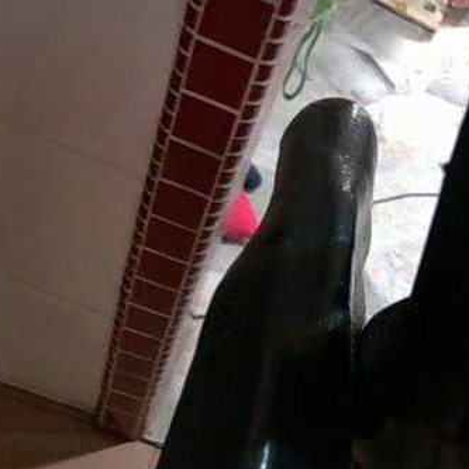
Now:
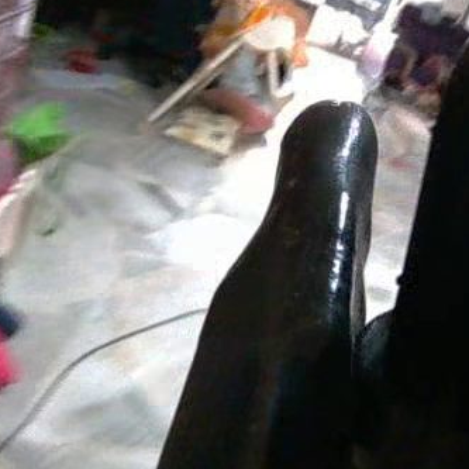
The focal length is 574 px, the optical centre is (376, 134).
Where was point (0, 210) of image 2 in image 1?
hidden
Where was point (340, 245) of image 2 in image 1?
on the gripper
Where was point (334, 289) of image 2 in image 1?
on the gripper
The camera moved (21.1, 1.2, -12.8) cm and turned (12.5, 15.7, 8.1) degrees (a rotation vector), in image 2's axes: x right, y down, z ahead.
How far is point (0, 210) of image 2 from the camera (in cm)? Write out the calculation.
In image 1: hidden, so can't triangulate
Depth ≈ 93.4 cm
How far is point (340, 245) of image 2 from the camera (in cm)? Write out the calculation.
In image 1: it moves with the camera, so can't triangulate
Depth ≈ 6.6 cm
